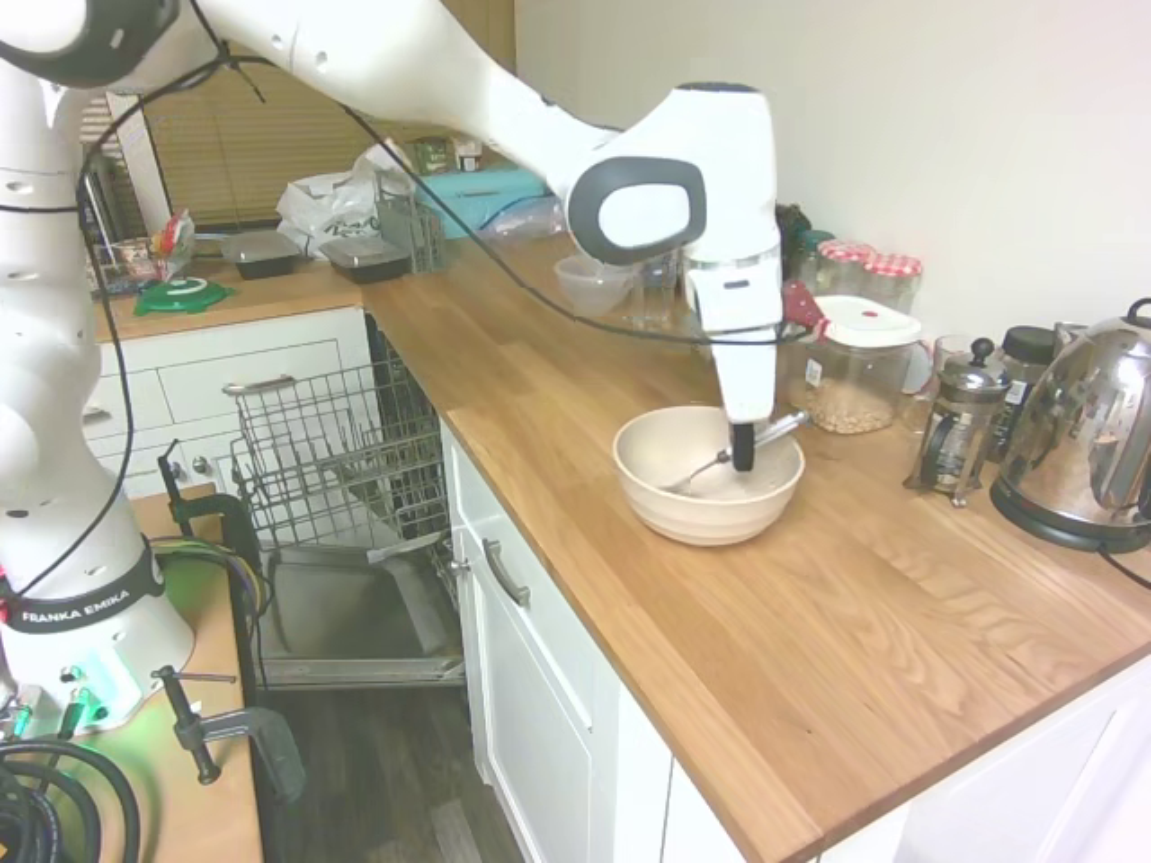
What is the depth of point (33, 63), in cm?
41.9
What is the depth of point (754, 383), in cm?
55.6
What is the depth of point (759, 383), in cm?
55.6
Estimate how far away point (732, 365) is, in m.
0.553
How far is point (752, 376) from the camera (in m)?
0.554
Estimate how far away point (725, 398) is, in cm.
56.5
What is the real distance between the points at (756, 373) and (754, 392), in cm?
1.7
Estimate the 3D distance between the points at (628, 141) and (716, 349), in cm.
17.6
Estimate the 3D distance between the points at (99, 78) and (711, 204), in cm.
42.8
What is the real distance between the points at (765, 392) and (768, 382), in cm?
1.0
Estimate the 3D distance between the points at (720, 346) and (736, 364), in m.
0.019
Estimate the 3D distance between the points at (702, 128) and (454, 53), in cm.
19.5
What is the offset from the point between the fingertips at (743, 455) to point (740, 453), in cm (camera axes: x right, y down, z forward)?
-0.7, -0.2, -1.2
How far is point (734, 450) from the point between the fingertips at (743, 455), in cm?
2.0
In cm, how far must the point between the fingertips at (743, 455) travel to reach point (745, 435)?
3.5
